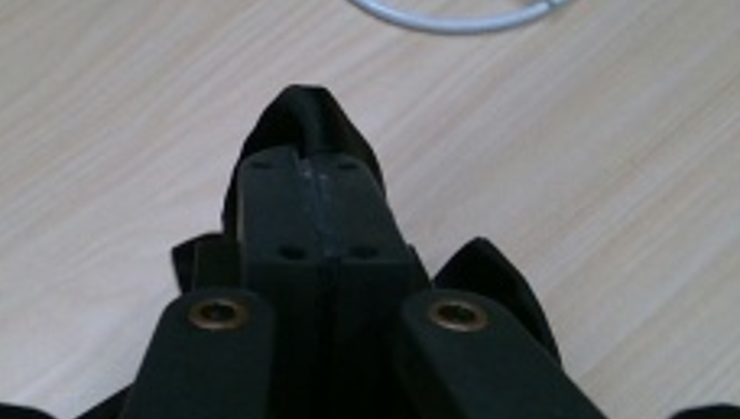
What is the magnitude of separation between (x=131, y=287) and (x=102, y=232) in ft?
0.094

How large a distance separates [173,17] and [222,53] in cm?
3.5

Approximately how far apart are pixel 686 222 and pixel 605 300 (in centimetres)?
4.5

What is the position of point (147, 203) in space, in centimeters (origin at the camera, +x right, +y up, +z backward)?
(-9.2, 0.3, -28.3)

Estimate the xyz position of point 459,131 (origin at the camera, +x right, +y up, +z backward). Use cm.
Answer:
(3.5, 3.2, -29.9)

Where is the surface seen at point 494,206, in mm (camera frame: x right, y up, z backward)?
(46, 1, -283)

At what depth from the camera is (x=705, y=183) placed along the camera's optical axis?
288mm

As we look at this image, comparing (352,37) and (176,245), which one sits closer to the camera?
(176,245)

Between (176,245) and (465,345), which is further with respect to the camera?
(176,245)

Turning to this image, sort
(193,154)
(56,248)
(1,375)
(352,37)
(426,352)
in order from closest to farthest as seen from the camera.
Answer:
(426,352)
(1,375)
(56,248)
(193,154)
(352,37)

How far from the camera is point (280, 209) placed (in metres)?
0.103

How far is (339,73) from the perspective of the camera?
1.025ft

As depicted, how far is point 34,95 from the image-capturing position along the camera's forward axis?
30.8cm

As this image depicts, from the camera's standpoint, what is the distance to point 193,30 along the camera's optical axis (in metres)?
0.324

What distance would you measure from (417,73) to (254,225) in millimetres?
227

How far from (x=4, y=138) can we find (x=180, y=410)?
0.284 metres

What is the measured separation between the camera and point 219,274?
9.4 cm

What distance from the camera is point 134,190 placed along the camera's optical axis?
285 mm

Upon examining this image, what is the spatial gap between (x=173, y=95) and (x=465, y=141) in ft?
0.421

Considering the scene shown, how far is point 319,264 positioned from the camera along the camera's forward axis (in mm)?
89

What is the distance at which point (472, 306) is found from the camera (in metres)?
0.082

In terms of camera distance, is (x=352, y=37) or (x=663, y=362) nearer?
(x=663, y=362)

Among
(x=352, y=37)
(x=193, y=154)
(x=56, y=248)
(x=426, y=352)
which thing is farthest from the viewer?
(x=352, y=37)
